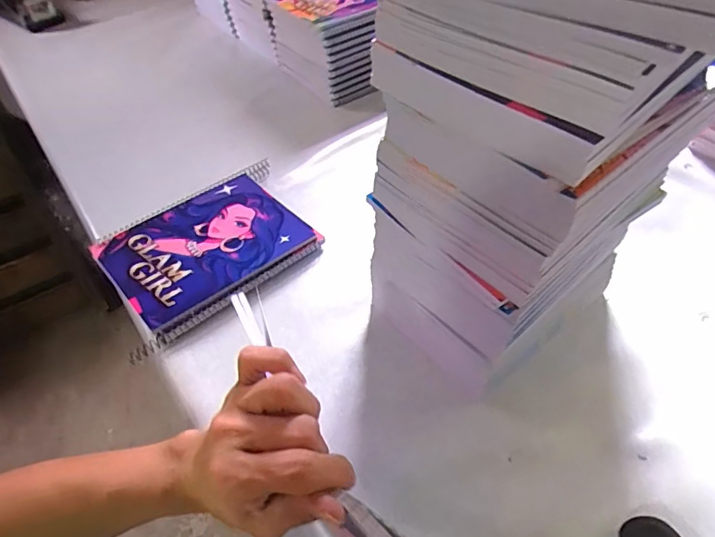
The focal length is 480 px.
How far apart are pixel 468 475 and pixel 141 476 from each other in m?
0.239

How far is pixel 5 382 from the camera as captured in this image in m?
1.334

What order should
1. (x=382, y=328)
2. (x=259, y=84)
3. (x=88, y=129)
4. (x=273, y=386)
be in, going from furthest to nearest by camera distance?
(x=88, y=129) > (x=259, y=84) > (x=382, y=328) > (x=273, y=386)

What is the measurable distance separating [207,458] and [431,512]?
0.202 metres

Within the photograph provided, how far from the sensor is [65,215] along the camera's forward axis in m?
1.242

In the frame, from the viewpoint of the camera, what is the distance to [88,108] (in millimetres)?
1064

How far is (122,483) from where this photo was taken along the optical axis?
288mm

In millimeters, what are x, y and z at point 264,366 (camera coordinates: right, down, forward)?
(-49, 51, 251)

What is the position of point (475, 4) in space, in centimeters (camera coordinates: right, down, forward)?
(5.8, -13.0, 23.7)

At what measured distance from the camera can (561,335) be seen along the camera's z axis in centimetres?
45.5

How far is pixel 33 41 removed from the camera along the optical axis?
93.1 centimetres

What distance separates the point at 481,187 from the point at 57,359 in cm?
145.1

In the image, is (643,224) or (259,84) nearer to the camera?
(643,224)

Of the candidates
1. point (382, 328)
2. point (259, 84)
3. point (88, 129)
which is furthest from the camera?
point (88, 129)

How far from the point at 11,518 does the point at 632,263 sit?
576mm

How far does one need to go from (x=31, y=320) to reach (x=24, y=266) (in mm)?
158

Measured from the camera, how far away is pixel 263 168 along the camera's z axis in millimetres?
621

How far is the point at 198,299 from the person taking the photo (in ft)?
1.555

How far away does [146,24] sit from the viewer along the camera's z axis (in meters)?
0.914

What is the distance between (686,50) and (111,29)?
996 mm

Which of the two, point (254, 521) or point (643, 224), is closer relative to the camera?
point (254, 521)

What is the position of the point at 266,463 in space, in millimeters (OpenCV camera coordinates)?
(-42, 90, 221)

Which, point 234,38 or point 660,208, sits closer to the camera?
point 660,208
